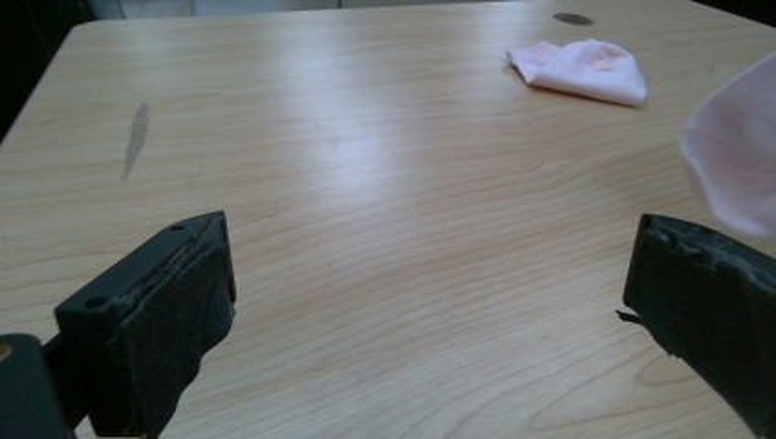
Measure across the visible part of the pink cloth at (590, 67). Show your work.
True size ~ 11.5 cm
Edge pixels: (509, 51), (644, 79)
Size in pixels = sqrt((644 - 509)**2 + (79 - 51)**2) = 138 px
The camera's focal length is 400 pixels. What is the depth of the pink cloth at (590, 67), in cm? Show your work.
Depth = focal length * true size / size in pixels = 400 * 11.5 / 138 = 33.3 cm
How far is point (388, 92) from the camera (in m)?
0.314
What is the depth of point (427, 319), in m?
0.165
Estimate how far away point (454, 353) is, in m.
0.154
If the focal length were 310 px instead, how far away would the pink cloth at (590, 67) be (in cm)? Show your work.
Depth = focal length * true size / size in pixels = 310 * 11.5 / 138 = 25.8 cm
